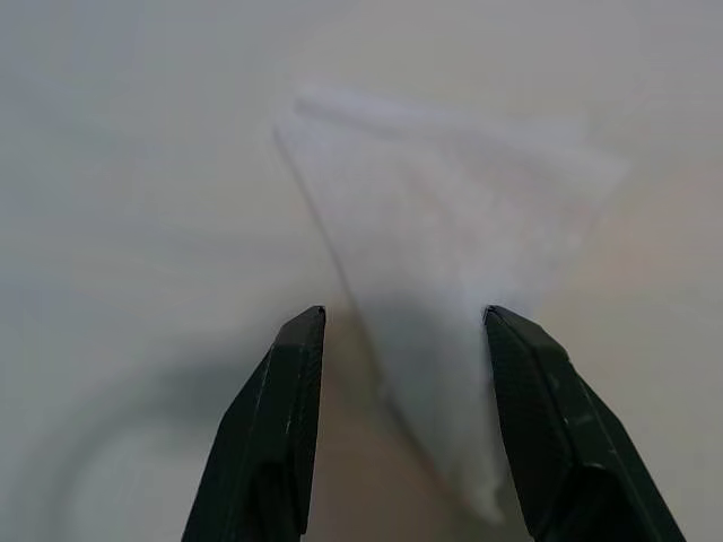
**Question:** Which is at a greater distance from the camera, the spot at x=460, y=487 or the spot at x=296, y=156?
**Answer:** spot at x=296, y=156

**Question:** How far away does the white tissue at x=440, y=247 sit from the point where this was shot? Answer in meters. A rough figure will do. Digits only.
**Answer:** 0.11

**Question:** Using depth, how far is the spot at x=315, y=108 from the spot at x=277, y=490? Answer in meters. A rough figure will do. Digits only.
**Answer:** 0.09

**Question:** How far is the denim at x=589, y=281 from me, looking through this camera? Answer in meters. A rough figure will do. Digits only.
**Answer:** not visible

